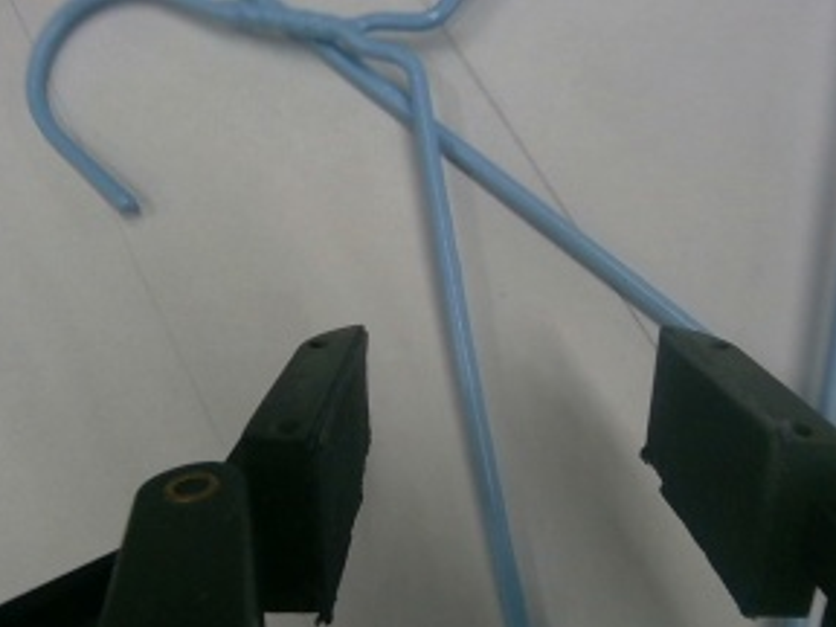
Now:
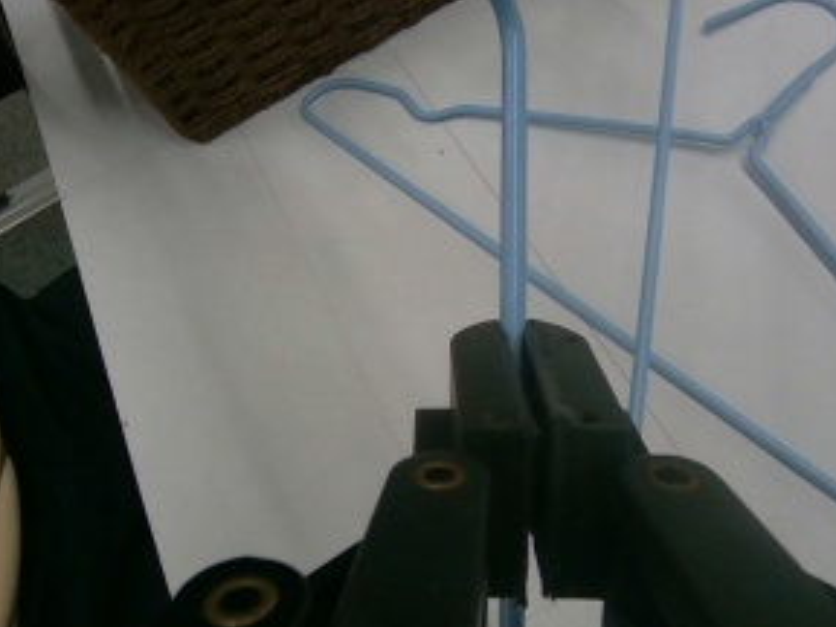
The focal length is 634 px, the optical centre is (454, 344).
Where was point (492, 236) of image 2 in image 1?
[440, 110]
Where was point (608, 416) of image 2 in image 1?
on the gripper
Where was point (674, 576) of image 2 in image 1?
on the gripper
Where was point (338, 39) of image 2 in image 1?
out of view
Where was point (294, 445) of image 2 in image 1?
[66, 517]
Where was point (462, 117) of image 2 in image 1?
out of view
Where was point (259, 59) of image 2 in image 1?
out of view
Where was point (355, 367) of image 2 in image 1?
[181, 363]
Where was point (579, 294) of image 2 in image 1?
[605, 231]
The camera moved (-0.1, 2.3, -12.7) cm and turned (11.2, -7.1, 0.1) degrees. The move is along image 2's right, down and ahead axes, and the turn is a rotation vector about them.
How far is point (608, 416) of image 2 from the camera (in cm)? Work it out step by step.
Same point in image 1: it moves with the camera, so can't triangulate
Depth ~ 8.0 cm
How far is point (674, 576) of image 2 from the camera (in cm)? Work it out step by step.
Same point in image 1: it moves with the camera, so can't triangulate
Depth ~ 5.9 cm
